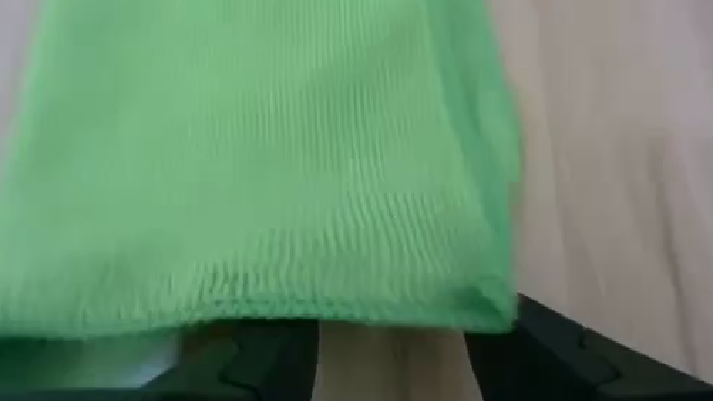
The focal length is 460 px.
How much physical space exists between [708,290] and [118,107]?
17.1 centimetres

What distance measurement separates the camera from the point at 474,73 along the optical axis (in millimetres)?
142

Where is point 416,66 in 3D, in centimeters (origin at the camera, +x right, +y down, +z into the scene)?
(1.7, -3.9, 13.5)

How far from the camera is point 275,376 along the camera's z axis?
0.213 ft

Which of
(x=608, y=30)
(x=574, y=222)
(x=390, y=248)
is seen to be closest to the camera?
(x=390, y=248)

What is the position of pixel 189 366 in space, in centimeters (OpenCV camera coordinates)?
(-2.3, 2.3, 6.2)

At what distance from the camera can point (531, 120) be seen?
13.8cm

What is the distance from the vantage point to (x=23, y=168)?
0.13 m

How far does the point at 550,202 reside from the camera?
12.7cm

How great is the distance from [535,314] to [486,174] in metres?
0.05

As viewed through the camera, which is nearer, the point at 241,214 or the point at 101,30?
the point at 241,214

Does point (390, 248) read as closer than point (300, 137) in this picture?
Yes

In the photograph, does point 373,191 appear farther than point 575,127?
No

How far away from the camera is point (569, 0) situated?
0.505ft

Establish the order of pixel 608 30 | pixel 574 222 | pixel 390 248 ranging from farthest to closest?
pixel 608 30
pixel 574 222
pixel 390 248

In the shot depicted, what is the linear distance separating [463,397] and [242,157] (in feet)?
0.28

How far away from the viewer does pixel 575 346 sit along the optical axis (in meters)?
0.07

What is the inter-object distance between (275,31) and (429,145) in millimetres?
65

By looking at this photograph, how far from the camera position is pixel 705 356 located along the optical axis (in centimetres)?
10.8

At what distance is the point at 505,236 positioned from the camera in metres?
0.12

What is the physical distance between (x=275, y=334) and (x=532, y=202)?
85 mm

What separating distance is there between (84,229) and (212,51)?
67 millimetres

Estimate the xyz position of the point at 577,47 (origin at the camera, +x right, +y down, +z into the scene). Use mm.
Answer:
(69, -48, 146)
